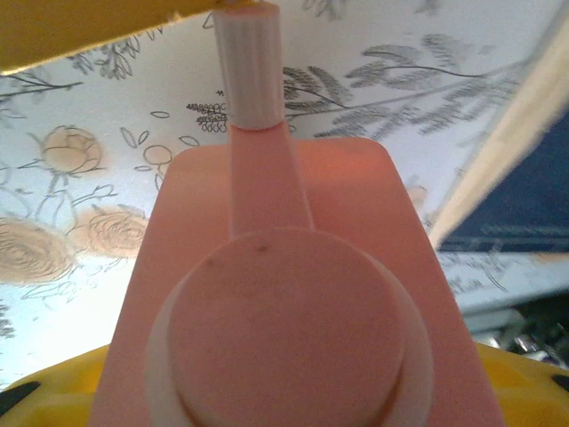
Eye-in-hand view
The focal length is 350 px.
Cutting a taut straight cable from the camera to each object, which object, the pink bottle near [284, 294] or the white ribbed cap near [250, 67], gets the longer cable?
A: the white ribbed cap B: the pink bottle
A
If the two objects were slid sideways until they lined up along the camera's line of sight, which would be blocked from view, the pink bottle near [284, 294] or the white ribbed cap near [250, 67]?
A: the pink bottle B: the white ribbed cap
B
